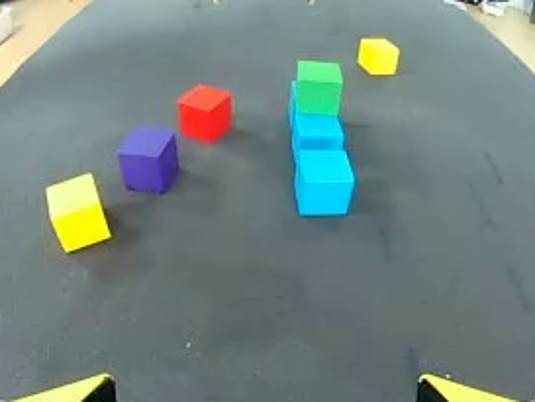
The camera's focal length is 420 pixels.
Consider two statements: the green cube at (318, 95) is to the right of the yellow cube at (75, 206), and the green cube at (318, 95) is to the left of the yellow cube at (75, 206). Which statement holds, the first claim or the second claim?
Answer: The first claim
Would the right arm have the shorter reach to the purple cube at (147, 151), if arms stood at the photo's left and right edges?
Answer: No
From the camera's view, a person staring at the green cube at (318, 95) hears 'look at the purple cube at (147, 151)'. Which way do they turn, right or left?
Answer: Left
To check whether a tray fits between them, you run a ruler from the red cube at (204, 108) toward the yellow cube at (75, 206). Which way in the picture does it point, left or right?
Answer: Left
